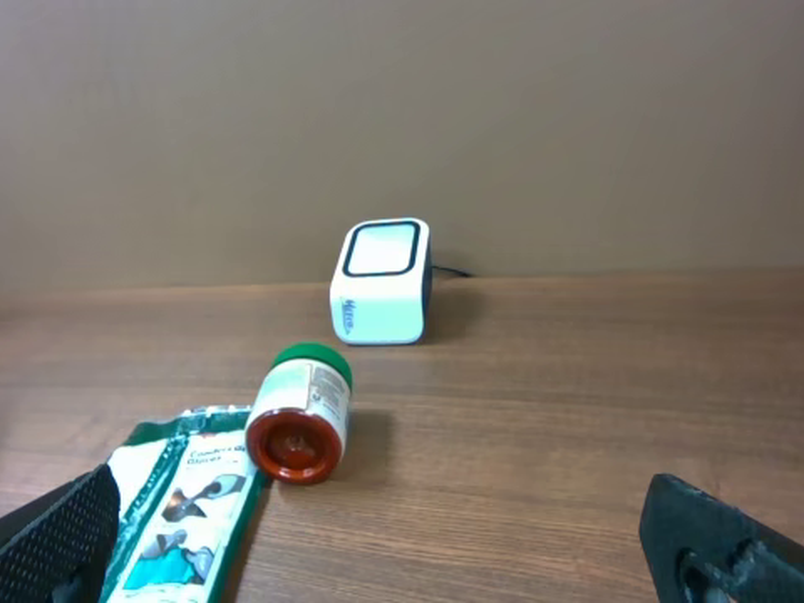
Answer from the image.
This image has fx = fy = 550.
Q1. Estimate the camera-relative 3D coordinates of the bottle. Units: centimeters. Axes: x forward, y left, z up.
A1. (33.8, 5.1, -7.6)

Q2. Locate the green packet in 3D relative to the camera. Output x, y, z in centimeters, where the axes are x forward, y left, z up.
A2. (36.0, 12.6, -12.0)

